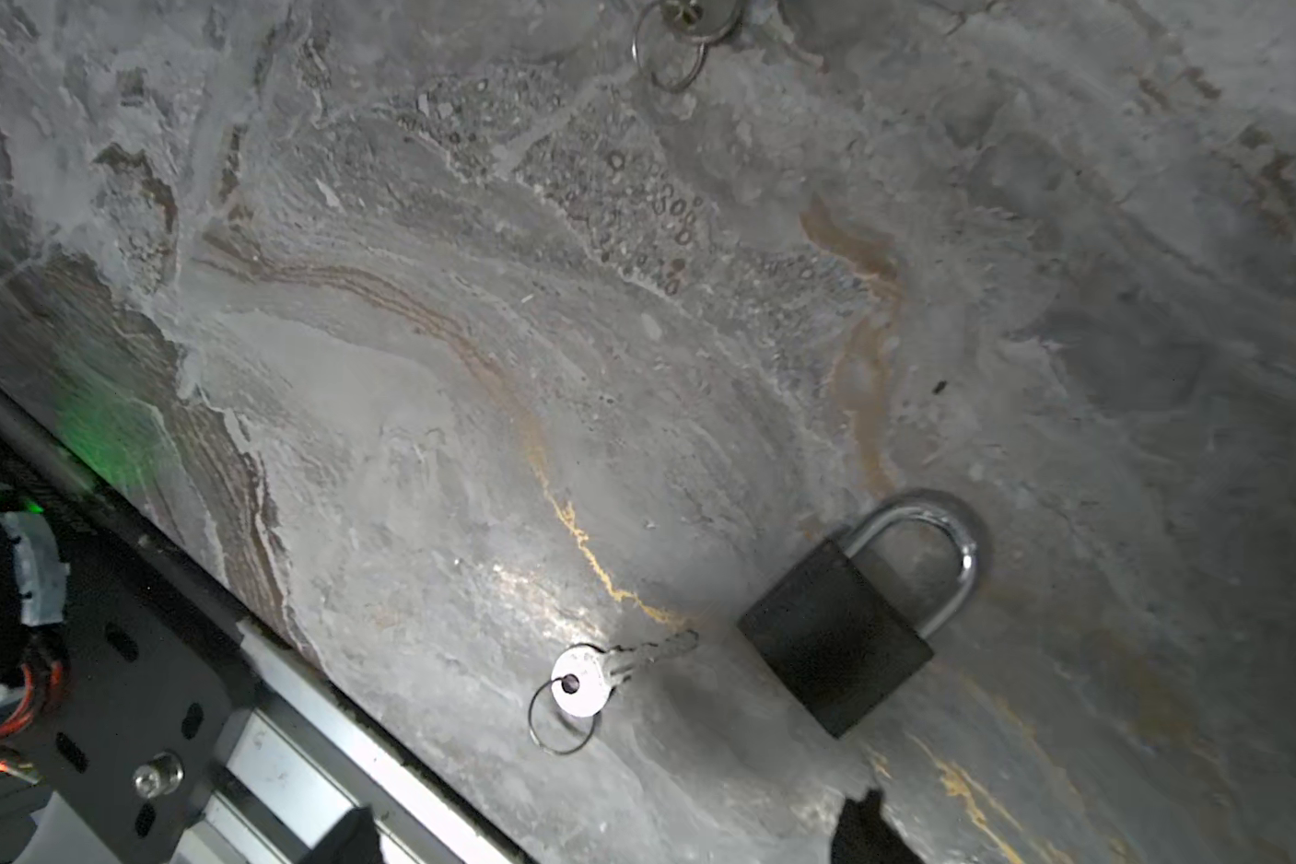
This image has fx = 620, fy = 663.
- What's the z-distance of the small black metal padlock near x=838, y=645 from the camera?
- Looks like 134 mm.
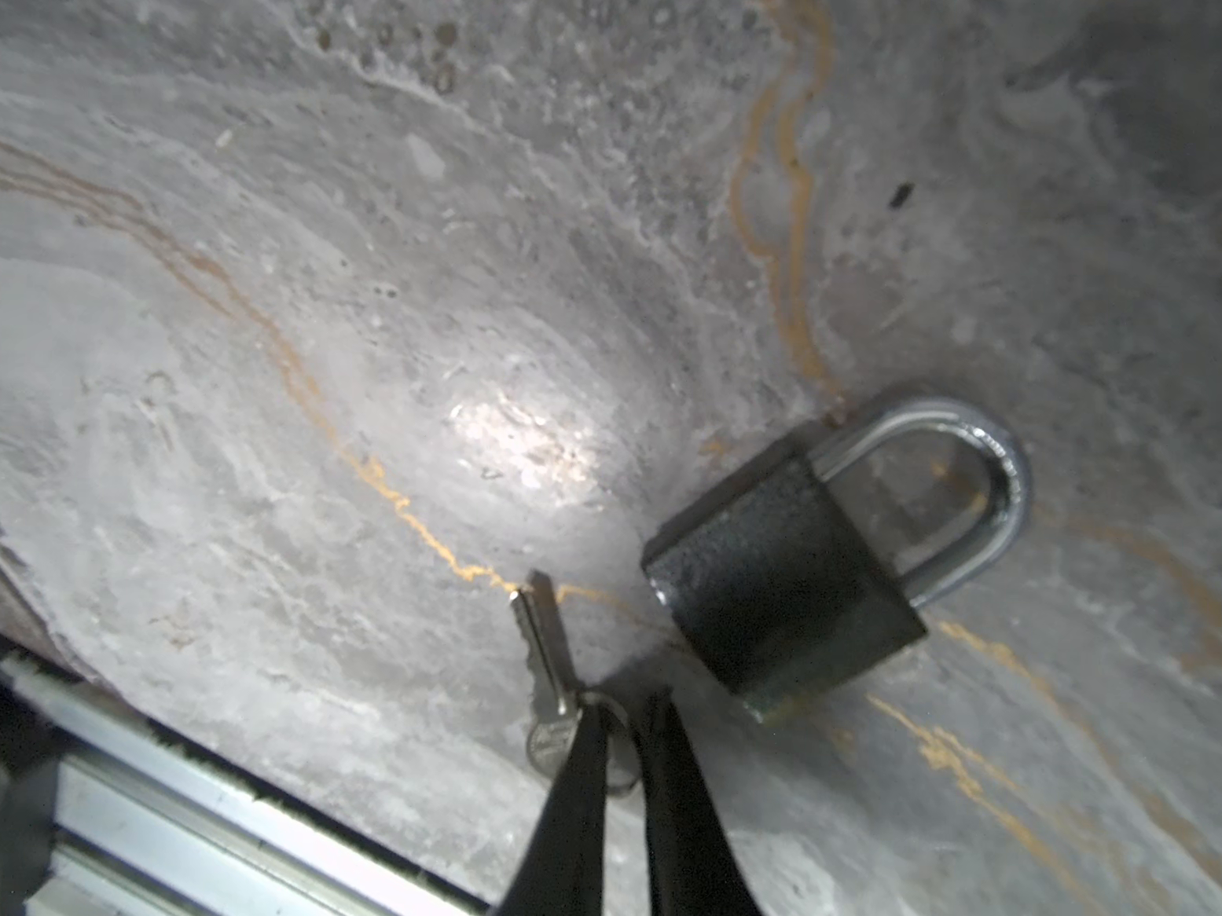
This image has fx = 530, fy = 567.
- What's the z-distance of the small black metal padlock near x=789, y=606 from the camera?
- Looks like 74 mm.
